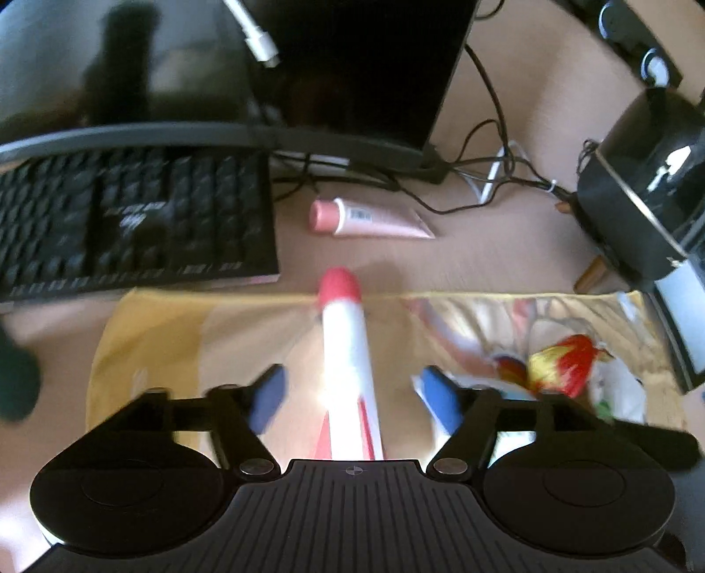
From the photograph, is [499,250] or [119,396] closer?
[119,396]

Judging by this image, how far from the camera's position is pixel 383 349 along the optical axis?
0.780ft

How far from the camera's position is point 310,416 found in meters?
0.196

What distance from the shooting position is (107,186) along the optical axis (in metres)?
0.197

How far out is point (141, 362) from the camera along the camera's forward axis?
0.179m

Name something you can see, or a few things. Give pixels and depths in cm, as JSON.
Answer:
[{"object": "yellow printed cloth", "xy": [168, 344], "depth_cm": 19.2}, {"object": "black keyboard", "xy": [128, 225], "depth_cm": 20.0}, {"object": "tan bench", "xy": [507, 260], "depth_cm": 34.7}, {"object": "pink tube", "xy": [366, 218], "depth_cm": 28.7}]

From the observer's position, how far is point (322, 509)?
48mm

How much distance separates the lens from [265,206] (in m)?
0.244

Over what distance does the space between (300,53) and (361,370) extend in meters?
0.197

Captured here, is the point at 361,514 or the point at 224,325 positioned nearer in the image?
the point at 361,514

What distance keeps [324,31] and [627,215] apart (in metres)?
0.375

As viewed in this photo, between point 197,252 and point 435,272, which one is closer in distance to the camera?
point 197,252

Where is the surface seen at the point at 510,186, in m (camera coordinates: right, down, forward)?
(0.252, -0.166, 0.468)

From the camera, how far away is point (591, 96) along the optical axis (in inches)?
13.35

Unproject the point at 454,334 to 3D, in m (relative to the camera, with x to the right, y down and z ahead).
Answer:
(0.085, 0.036, 0.263)

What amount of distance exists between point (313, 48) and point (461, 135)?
0.298 metres

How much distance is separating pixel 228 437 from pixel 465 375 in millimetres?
211

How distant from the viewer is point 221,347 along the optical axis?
0.204 metres
